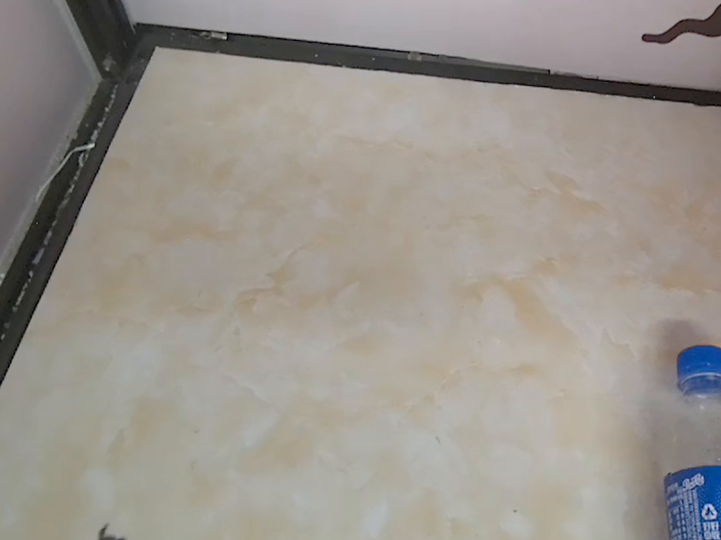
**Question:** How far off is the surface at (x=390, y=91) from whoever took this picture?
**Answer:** 51.4 centimeters

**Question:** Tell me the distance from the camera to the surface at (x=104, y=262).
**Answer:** 44.6 centimeters

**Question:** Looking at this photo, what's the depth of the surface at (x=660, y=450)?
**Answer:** 37.2 centimeters

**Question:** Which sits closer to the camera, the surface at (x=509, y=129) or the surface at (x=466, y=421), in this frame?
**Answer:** the surface at (x=466, y=421)

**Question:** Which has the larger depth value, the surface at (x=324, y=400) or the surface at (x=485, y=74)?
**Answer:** the surface at (x=485, y=74)

